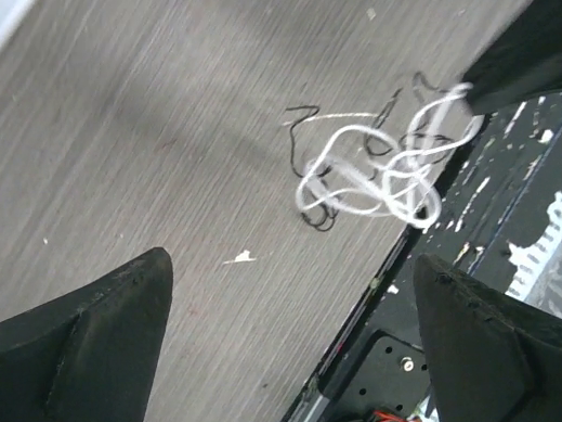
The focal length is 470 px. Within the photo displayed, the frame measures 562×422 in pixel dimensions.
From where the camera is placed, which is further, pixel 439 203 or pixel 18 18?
pixel 439 203

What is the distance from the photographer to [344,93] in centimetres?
32.6

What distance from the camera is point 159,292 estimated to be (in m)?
0.138

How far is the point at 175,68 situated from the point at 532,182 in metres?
0.294

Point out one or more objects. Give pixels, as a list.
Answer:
- white cable (367, 170)

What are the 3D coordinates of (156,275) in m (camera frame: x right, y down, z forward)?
(-0.035, 0.018, 0.134)

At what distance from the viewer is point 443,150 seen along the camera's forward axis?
35.6cm

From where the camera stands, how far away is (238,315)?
1.131 ft

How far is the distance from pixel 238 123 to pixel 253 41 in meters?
0.053

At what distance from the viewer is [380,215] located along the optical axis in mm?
355

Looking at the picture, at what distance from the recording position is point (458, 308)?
10.6 centimetres

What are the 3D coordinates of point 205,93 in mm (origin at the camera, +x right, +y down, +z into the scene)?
(-49, -76, 303)

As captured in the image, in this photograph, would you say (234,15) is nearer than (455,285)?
No

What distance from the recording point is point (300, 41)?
310 mm

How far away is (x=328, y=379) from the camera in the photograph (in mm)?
376

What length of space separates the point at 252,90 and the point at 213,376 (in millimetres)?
209

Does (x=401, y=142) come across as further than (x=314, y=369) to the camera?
No

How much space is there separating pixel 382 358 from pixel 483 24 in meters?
0.269
